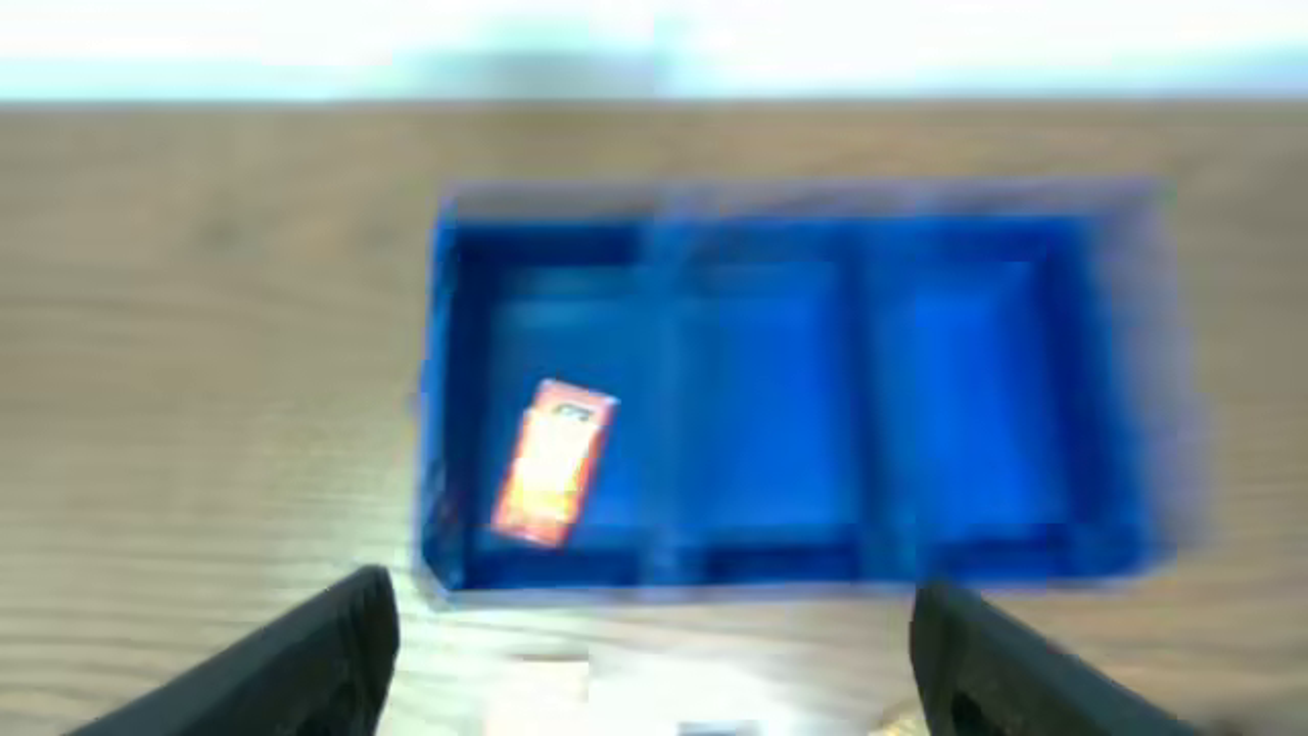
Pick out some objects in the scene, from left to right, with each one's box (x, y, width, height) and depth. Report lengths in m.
1. beige object: [0, 102, 1308, 634], 0.351 m
2. blue divided bin: [419, 180, 766, 419], 0.341 m
3. orange and white packet: [491, 380, 126, 166], 0.291 m

